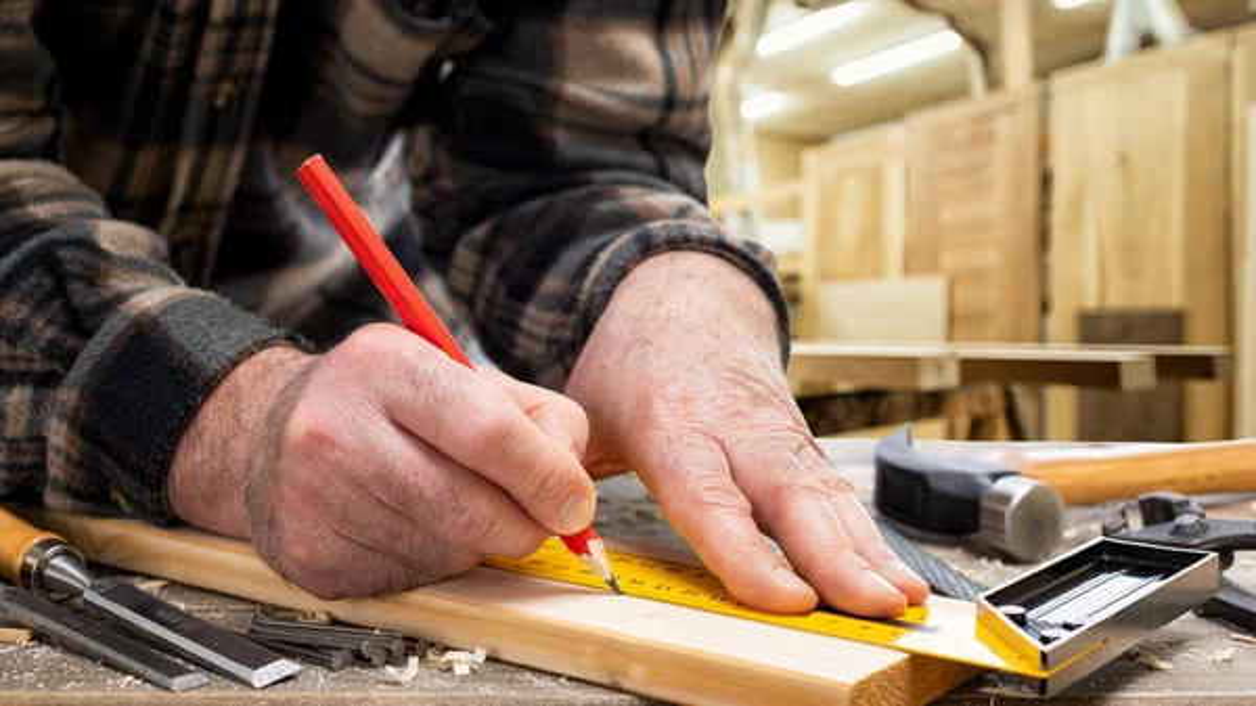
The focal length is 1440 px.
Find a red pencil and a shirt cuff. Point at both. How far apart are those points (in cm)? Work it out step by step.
Red pencil: at (411, 306), depth ≈ 49.0 cm
Shirt cuff: at (143, 396), depth ≈ 53.6 cm
Offset across the image ≈ 11.2 cm
Depth offset = 53.6 − 49.0 = 4.6 cm
Total distance = √(offset across the image² + depth offset²) = √(11.2² + 4.6²) = 12.1 cm
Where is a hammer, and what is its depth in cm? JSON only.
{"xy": [968, 499], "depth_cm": 59.3}
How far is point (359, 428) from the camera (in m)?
0.464
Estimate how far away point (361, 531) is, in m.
0.472
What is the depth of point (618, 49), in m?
0.726
